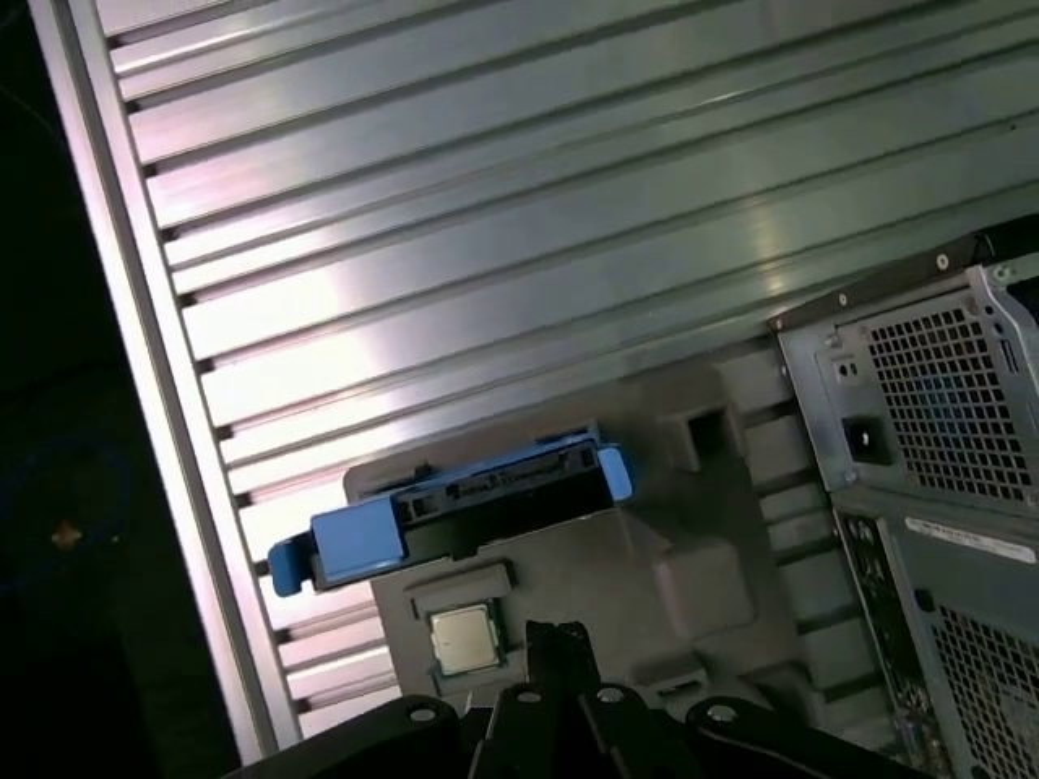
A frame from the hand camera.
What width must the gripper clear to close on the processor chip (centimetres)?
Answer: 3.3 cm
